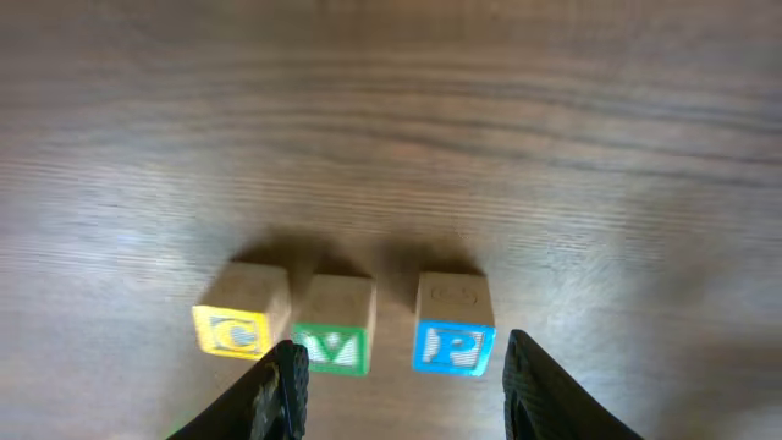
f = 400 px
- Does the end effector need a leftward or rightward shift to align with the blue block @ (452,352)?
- The blue block @ (452,352)? right.
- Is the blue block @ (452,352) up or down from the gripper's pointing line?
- It's down.
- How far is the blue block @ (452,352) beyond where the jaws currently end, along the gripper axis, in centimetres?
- Estimated 4.8 cm.
